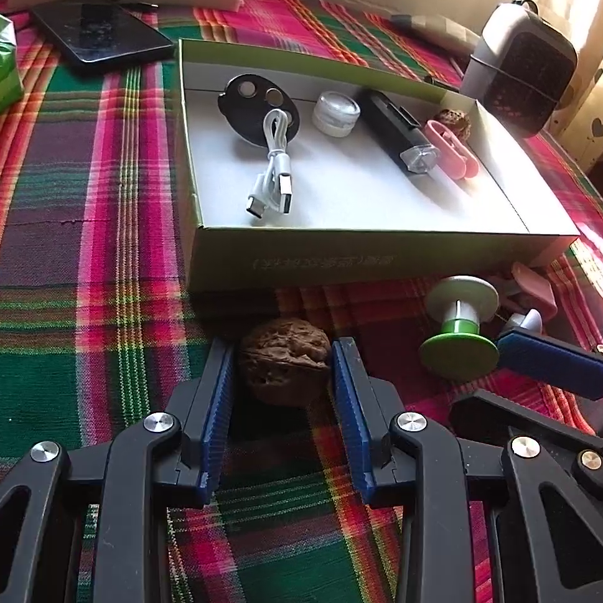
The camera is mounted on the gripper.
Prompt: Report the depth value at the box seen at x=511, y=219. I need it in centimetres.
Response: It's about 24.0 cm away.

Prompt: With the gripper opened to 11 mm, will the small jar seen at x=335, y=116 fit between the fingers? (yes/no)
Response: No.

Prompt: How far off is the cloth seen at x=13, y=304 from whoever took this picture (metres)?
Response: The depth is 0.115 m.

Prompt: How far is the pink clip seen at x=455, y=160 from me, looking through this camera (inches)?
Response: Maybe 9.3 in.

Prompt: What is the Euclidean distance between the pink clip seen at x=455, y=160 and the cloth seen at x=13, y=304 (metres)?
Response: Best guess: 0.262 m.

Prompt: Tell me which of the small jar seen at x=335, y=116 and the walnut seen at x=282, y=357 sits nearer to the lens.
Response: The walnut sits closer.

